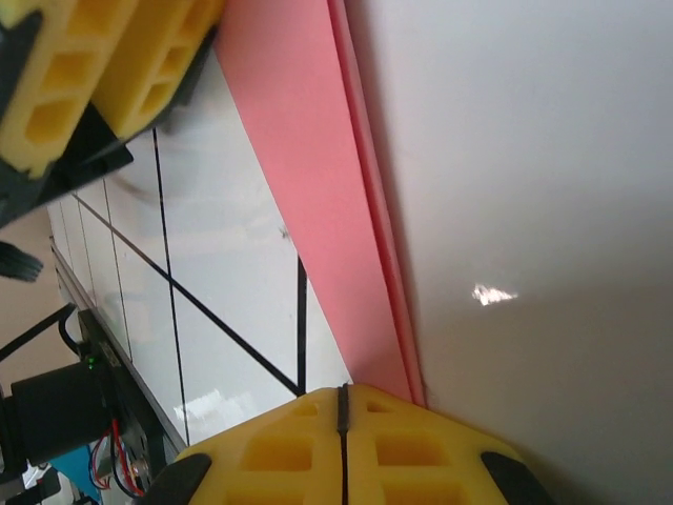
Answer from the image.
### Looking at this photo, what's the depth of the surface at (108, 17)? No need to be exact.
~69mm

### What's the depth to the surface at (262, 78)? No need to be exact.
~91mm

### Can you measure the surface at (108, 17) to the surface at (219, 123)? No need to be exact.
~53mm

